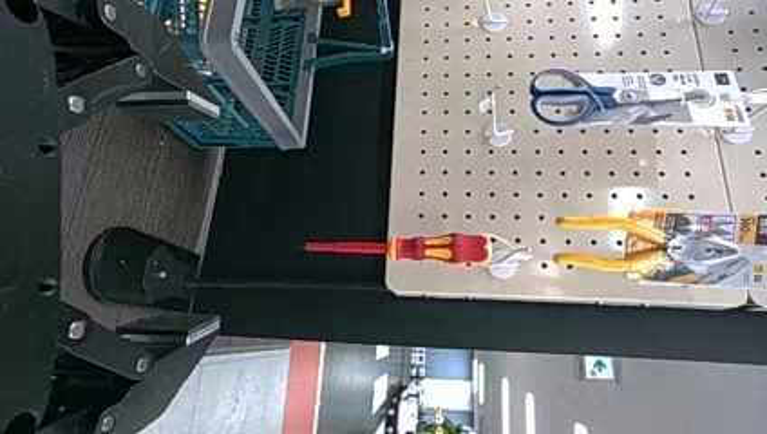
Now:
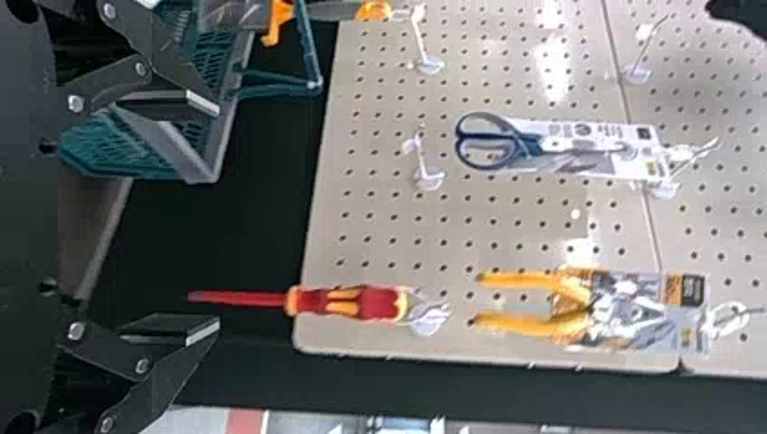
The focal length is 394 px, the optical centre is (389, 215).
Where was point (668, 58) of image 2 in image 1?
out of view
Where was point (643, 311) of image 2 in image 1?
[716, 249]
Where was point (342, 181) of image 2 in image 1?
[418, 141]
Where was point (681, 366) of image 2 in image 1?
[750, 301]
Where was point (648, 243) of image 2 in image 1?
[719, 188]
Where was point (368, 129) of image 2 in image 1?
[438, 90]
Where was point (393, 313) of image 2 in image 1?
[482, 257]
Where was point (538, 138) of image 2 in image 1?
[612, 91]
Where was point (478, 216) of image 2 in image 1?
[548, 168]
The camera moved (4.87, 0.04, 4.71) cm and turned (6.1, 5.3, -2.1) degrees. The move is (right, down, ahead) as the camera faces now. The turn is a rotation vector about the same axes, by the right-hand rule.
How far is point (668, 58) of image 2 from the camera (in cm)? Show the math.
In image 1: out of view, so can't triangulate
Estimated depth ≈ 55.2 cm
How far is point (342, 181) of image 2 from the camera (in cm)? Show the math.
In image 1: (418, 141)
Lens distortion: small
Corrected for the turn = (418, 141) rotated by (-6.1, -5.3, 2.1) degrees = (383, 184)
Parallax in x = 383 - 342 = 41 px
Pixels from centre = 383 - 389 = -6 px
Depth = (focal length × move right - pixels from centre × move ahead) / parallax = (394 × 4.87 - (-6) × 4.71) / 41 = (1918.78 - (-28.26)) / 41 = 1947.04 / 41 = 47.5 cm
